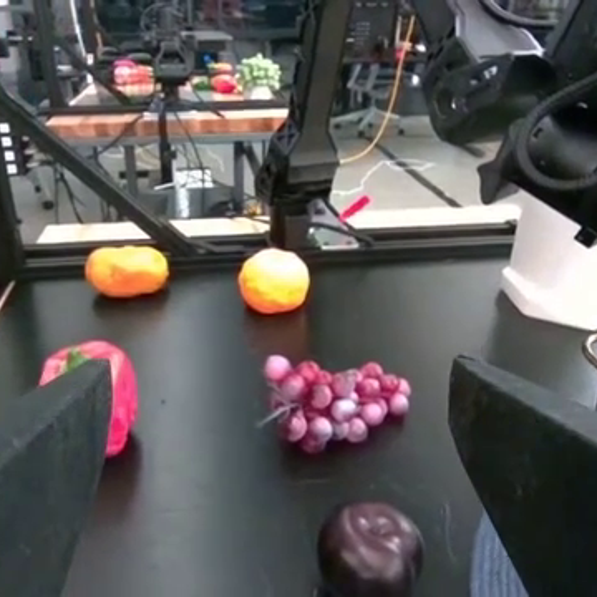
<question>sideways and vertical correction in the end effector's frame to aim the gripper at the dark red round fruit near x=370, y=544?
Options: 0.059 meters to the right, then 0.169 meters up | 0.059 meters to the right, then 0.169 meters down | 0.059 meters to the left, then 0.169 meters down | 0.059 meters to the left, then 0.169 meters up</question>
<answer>0.059 meters to the right, then 0.169 meters down</answer>
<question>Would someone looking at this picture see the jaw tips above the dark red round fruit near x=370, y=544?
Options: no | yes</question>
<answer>yes</answer>
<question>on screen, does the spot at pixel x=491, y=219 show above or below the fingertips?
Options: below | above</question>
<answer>above</answer>
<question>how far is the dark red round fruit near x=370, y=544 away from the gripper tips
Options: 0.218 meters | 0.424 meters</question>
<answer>0.218 meters</answer>
